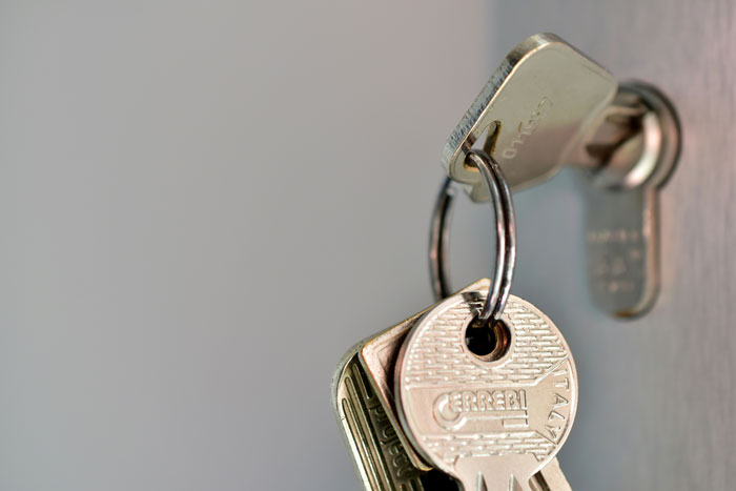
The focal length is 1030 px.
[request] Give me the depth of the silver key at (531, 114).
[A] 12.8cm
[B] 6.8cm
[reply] [A]
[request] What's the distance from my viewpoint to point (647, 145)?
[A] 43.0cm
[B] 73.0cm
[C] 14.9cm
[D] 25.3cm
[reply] [C]
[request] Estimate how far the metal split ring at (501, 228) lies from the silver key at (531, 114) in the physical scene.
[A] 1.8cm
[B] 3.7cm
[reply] [A]
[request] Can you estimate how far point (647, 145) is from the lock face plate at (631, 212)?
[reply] 1.1cm
